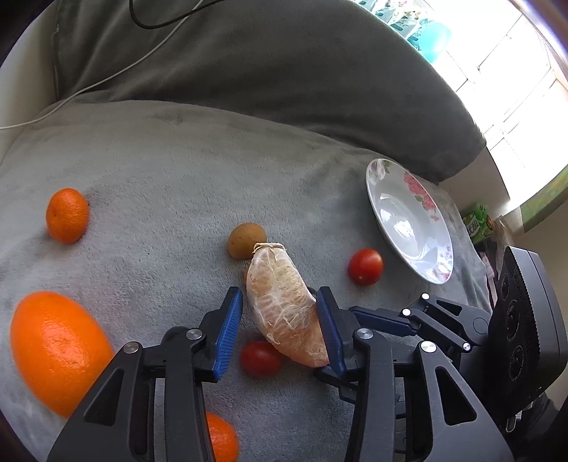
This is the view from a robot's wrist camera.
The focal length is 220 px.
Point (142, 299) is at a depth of 11.1 centimetres.
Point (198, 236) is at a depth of 14.5 centimetres.
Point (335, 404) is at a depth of 12.0 centimetres.
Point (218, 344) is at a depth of 7.3 centimetres.
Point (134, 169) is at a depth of 14.3 centimetres.
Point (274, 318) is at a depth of 10.8 centimetres.
